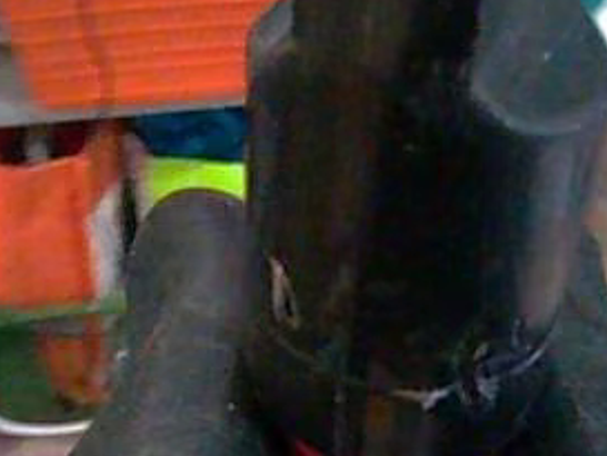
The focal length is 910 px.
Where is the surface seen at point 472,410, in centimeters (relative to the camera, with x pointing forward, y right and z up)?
(6.3, 1.2, -1.3)

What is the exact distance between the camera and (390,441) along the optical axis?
0.064m

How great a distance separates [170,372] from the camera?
0.067 metres

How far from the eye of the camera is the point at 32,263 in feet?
2.761

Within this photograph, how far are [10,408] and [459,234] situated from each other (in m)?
0.997

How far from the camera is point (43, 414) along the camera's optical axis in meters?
0.997

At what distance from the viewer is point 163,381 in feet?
0.218

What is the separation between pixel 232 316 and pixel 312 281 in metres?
0.017

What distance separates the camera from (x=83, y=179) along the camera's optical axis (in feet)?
2.612

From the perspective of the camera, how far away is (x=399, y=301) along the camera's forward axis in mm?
57

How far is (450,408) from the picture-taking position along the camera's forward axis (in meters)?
0.062

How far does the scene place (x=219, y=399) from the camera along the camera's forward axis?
0.065 metres

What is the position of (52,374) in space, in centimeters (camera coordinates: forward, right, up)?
(95.1, -26.4, -15.5)

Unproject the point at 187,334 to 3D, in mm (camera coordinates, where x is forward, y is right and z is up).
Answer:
(71, -9, -8)
